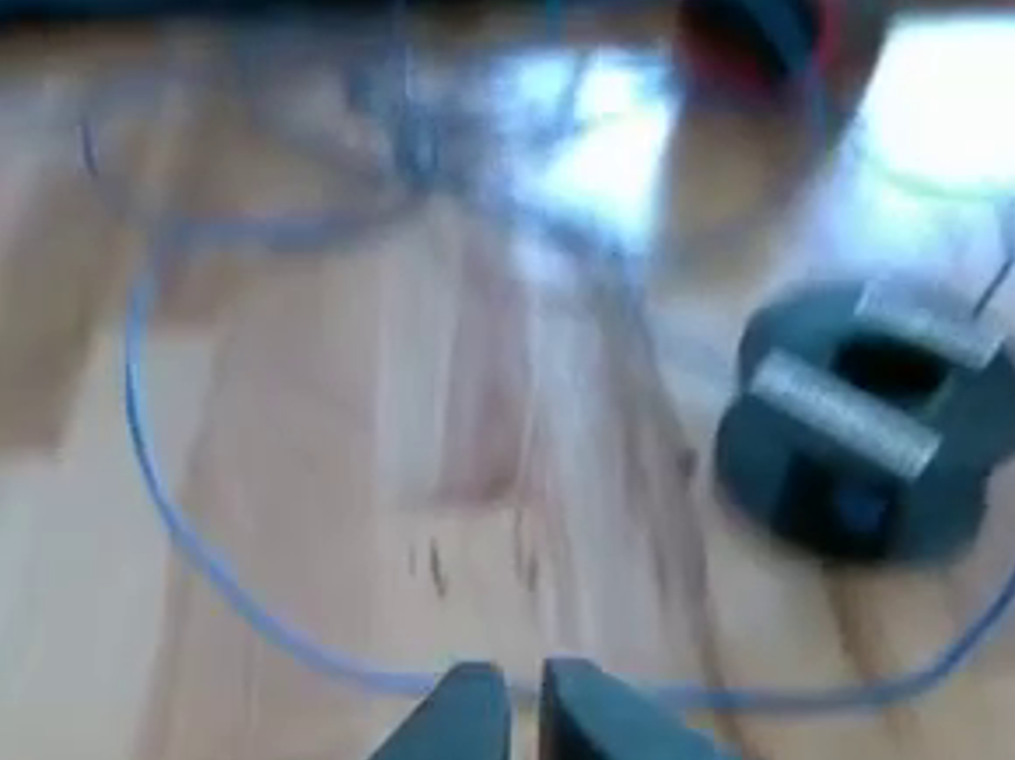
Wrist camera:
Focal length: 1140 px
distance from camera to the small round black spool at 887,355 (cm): 27.7
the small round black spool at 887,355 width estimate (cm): 6.1
